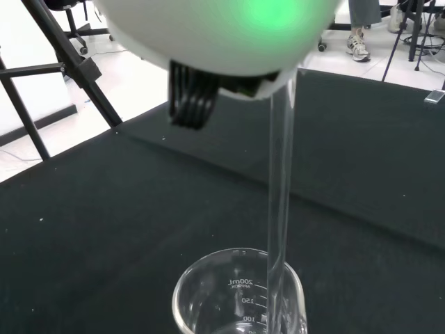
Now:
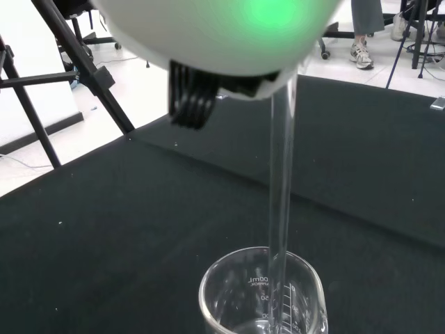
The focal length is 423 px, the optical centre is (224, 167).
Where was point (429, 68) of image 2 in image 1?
[425, 60]
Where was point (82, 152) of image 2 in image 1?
[75, 145]
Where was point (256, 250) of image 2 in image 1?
[236, 251]
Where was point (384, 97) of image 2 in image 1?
[377, 90]
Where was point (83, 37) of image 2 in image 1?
[77, 28]
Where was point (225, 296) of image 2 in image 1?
[201, 299]
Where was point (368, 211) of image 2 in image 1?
[357, 207]
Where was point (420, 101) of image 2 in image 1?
[415, 94]
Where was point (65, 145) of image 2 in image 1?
[57, 138]
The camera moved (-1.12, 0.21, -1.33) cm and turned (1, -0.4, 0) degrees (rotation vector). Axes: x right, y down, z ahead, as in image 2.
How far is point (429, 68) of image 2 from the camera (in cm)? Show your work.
In image 1: (425, 60)
Lens distortion: small
Corrected for the turn = (425, 60) rotated by (-1, 0.4, 0) degrees = (428, 67)
Parallax in x = 428 - 429 = -1 px, too small to triangulate
Estimated depth ≈ 285.7 cm
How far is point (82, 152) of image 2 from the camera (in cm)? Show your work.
In image 1: (75, 145)
Lens distortion: small
Corrected for the turn = (75, 145) rotated by (-1, 0.4, 0) degrees = (78, 152)
Parallax in x = 78 - 82 = -4 px, too small to triangulate
Estimated depth ≈ 220.2 cm
